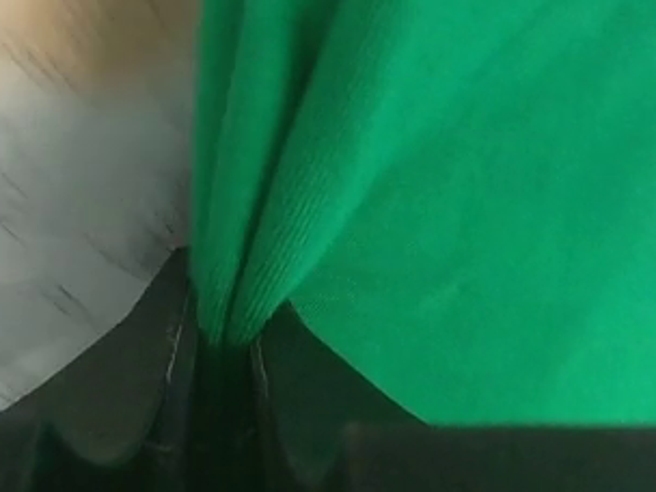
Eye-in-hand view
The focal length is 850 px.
Please report the distance between the lens and the spot at (108, 421). Tell me briefly.
Answer:
Seen from the camera, the spot at (108, 421) lies at a depth of 0.078 metres.
Please report the distance between the lens and the spot at (242, 193). Tell me briefly.
Answer:
Seen from the camera, the spot at (242, 193) lies at a depth of 0.117 metres.
Please report the distance between the lens and the spot at (52, 108). Tell me briefly.
Answer:
Seen from the camera, the spot at (52, 108) lies at a depth of 0.123 metres.
